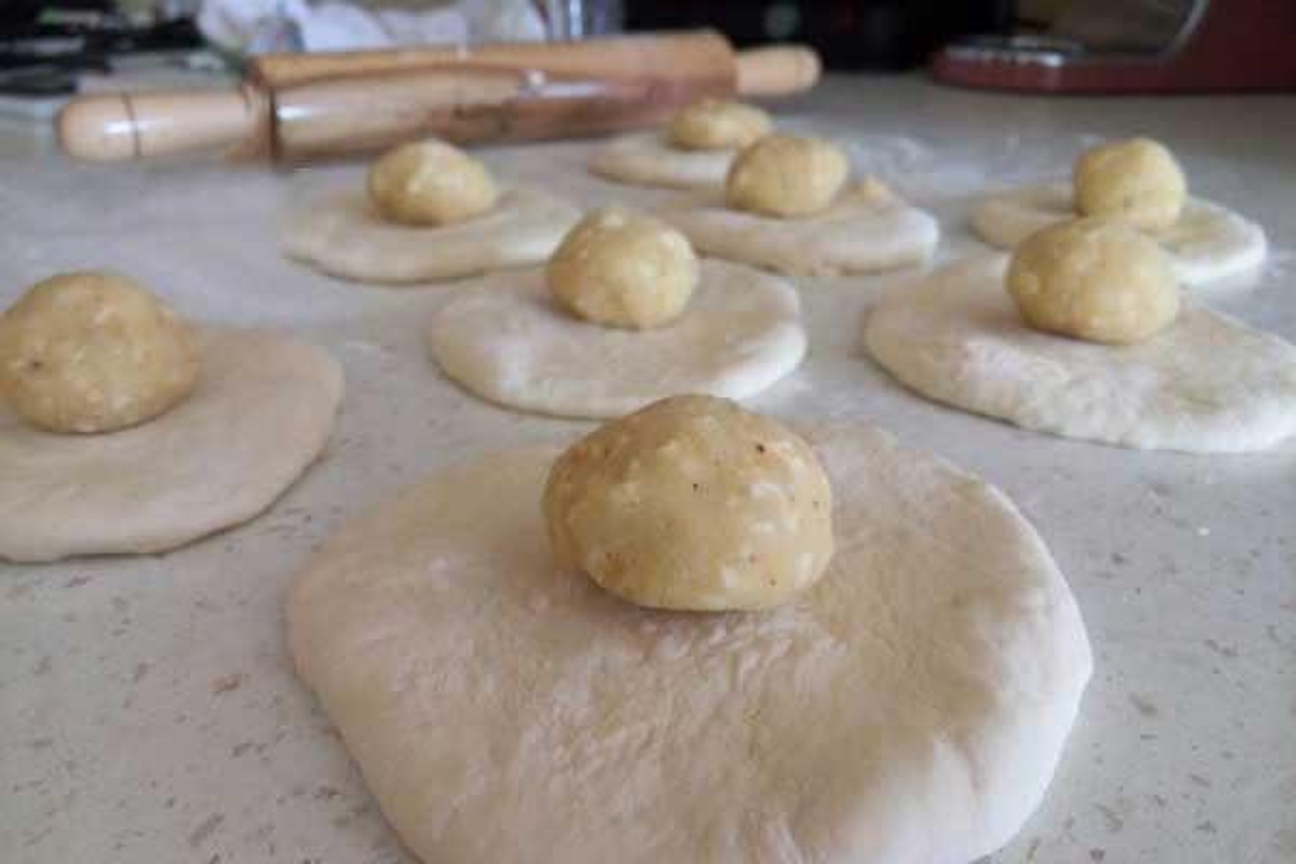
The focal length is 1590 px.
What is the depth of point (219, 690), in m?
0.431
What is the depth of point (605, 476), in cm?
42.8
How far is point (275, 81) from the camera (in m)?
0.754
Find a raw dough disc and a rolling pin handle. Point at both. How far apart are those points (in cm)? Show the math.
Raw dough disc: pixel (618, 361), depth ≈ 55.8 cm
Rolling pin handle: pixel (160, 124), depth ≈ 71.5 cm
Offset in the image plane ≈ 23.8 cm
Depth offset = 71.5 - 55.8 = 15.7 cm
Distance = √(offset in the image plane² + depth offset²) = √(23.8² + 15.7²) = 28.5 cm
